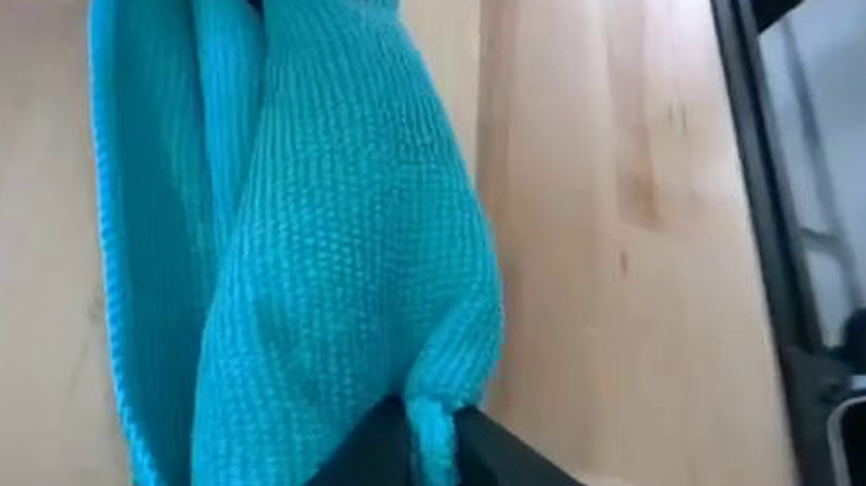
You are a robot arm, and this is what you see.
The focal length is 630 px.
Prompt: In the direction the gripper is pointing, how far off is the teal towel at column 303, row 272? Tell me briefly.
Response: About 6 mm along the axis.

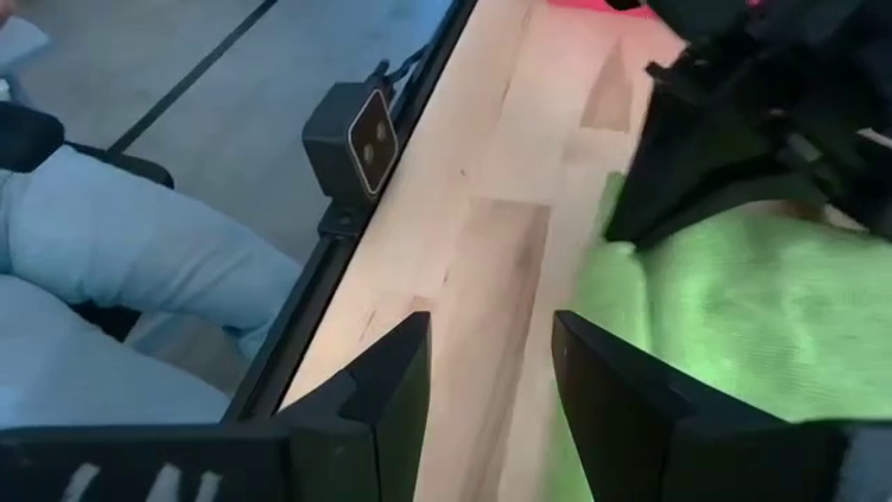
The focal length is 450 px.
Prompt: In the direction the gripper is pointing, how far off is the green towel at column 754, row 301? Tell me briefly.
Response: About 74 mm along the axis.

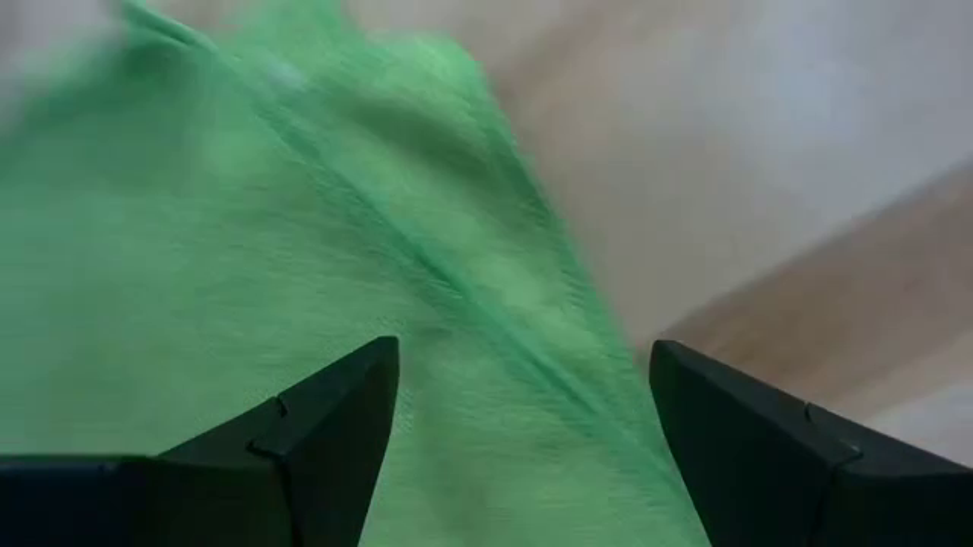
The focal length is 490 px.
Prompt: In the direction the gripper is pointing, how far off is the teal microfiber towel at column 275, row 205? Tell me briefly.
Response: About 34 mm along the axis.

